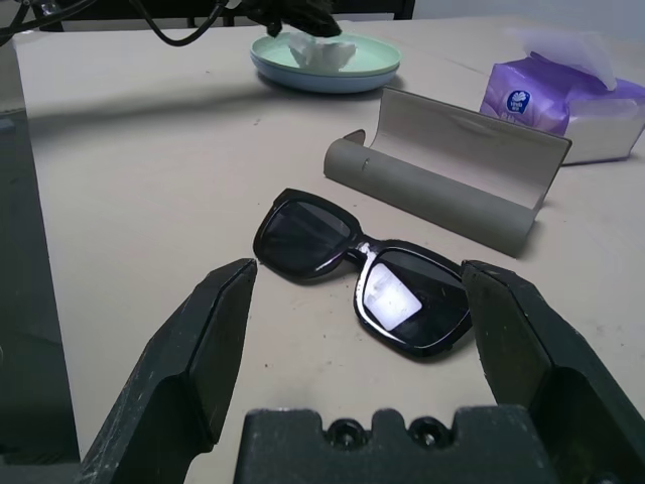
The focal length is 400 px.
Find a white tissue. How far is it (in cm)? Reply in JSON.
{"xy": [324, 55], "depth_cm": 44.3}
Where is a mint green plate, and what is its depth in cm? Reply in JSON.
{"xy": [377, 57], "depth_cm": 52.8}
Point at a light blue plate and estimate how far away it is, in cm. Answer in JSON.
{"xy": [368, 76], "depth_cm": 43.6}
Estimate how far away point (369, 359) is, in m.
0.176
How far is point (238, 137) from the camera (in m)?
0.342
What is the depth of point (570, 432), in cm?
7.5
